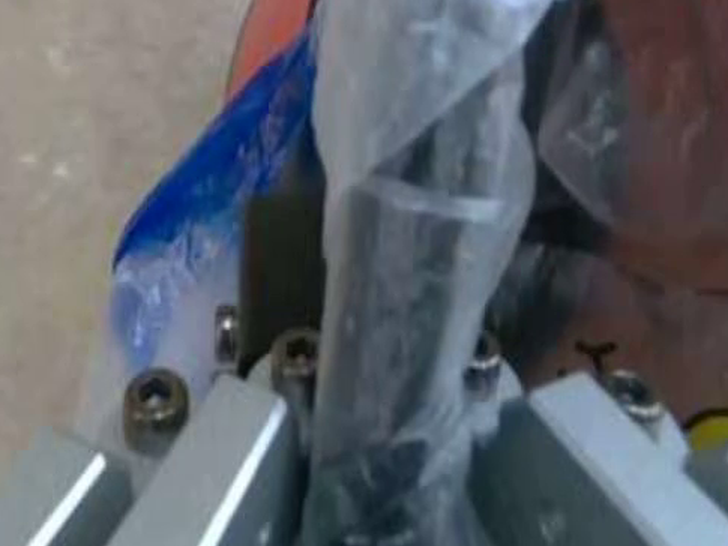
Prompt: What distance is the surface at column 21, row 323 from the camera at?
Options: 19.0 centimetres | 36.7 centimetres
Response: 36.7 centimetres

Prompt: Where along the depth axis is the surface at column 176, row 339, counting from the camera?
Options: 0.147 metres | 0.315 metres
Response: 0.147 metres

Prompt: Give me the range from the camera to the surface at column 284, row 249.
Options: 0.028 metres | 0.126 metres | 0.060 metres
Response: 0.126 metres

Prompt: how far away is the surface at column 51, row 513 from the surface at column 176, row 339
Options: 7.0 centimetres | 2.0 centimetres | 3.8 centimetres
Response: 7.0 centimetres

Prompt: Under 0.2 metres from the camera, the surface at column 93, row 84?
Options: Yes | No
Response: No

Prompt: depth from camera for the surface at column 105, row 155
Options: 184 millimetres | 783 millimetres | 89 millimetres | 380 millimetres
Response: 380 millimetres

